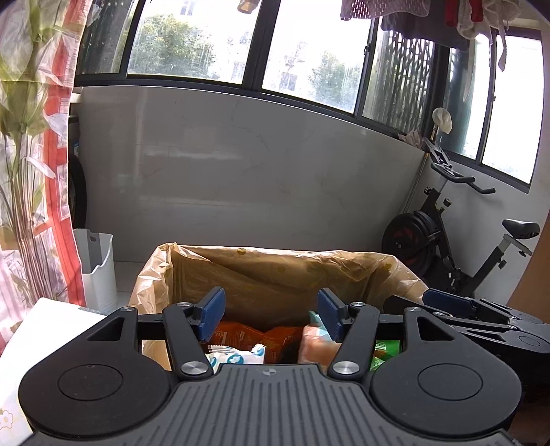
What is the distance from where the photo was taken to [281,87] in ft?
4.396

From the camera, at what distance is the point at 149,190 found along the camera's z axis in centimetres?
122.6

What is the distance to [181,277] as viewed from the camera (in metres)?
0.274

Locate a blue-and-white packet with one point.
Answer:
(237, 356)

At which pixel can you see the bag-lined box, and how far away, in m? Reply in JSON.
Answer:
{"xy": [275, 271], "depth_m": 0.306}

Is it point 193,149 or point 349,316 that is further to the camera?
point 193,149

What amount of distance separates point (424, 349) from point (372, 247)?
1.973 metres

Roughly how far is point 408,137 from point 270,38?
119.2 centimetres

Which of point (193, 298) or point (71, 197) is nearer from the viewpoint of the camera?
point (193, 298)

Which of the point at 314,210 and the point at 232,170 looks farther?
the point at 314,210

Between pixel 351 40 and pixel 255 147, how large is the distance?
1.016 meters

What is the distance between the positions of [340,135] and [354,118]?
0.232 m

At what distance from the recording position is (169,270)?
24.7 centimetres

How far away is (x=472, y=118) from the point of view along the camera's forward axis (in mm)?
1350

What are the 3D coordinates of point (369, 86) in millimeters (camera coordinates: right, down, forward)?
(682, -999, 1472)

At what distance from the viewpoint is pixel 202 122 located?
3.842 feet

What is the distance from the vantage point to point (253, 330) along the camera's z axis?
0.991 ft

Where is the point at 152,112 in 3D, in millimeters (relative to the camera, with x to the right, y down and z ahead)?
(-574, -583, 1066)

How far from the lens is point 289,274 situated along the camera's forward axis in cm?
31.1
